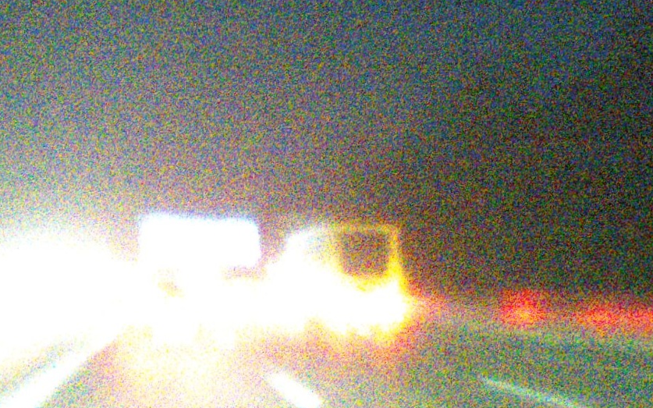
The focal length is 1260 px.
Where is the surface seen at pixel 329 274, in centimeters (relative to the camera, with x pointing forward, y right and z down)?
(4794, 10, 258)

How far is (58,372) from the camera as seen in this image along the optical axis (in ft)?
73.0

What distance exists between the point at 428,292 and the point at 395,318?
1.56 meters

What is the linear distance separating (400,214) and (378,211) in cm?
84

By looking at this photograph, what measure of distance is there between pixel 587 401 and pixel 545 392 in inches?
81.7

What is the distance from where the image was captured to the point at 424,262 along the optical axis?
48.1 m

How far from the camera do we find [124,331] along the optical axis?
28224 millimetres

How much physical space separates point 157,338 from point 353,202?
20640mm

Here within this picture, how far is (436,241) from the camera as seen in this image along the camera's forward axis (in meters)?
48.4

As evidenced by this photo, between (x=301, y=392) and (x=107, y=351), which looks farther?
(x=107, y=351)

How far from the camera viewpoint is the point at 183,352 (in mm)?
28376

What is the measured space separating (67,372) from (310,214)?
26101 millimetres

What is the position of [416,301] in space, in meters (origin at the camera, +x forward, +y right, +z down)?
(48.26, 3.40, 3.53)

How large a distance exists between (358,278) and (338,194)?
316 centimetres

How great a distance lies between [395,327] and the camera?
4818 cm

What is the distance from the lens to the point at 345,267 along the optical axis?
4803 cm

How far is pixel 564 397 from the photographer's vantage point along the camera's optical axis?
18718mm

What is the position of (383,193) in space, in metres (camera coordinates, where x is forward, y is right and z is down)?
(48.54, 2.15, -0.35)

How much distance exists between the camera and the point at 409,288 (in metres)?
48.3
